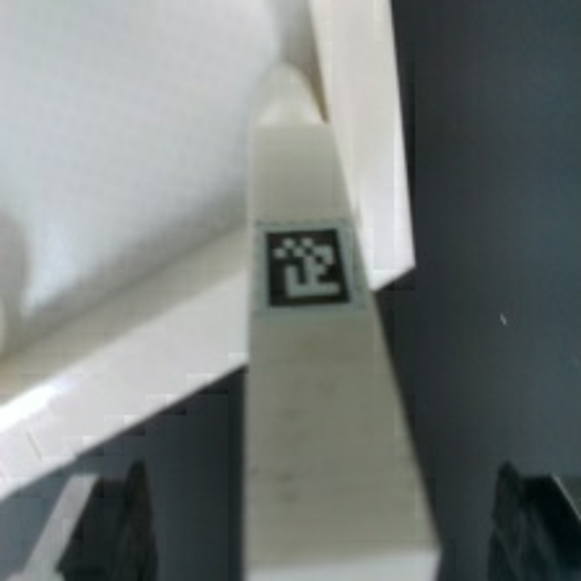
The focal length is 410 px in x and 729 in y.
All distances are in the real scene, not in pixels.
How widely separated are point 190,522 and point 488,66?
224mm

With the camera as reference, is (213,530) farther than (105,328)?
Yes

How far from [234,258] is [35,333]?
10.7 centimetres

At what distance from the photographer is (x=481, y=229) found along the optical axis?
0.218m

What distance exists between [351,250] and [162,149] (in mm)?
110

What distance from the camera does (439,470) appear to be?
0.890ft

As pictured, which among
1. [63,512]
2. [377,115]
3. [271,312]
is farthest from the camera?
[377,115]

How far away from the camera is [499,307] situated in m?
0.235

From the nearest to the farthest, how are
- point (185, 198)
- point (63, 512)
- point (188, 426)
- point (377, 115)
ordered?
point (63, 512)
point (377, 115)
point (185, 198)
point (188, 426)

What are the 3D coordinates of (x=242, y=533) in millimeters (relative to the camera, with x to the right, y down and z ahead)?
(-34, 92, 271)

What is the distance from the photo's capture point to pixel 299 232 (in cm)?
11.6

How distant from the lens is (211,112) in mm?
183

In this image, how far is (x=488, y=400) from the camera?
0.256m

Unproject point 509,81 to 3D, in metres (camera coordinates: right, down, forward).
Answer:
(0.102, -0.054, 0.195)

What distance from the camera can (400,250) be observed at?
0.604 ft

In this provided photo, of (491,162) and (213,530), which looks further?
(213,530)

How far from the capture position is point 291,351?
0.299ft

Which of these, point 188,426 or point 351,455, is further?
point 188,426

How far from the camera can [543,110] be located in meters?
0.201

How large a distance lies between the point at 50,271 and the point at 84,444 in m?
0.050

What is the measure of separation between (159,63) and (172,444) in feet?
0.416

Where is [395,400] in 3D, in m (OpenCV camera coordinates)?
(0.020, 0.013, 0.083)

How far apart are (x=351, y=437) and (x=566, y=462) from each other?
0.274 m
